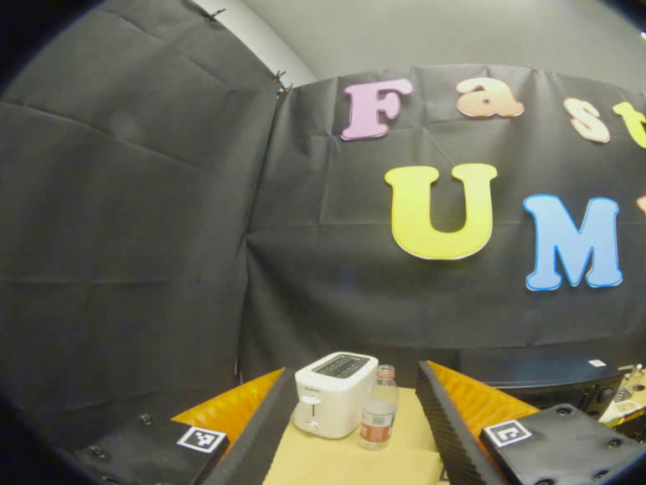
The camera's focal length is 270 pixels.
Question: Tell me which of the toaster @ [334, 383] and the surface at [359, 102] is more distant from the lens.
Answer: The surface at [359, 102]

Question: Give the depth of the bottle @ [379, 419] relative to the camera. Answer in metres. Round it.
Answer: Around 0.38 m

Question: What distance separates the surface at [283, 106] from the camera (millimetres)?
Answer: Around 1178 mm

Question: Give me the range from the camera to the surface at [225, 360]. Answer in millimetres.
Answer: Around 780 mm

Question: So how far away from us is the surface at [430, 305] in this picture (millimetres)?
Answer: Around 709 mm

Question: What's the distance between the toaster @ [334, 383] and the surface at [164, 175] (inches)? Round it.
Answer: Around 30 in

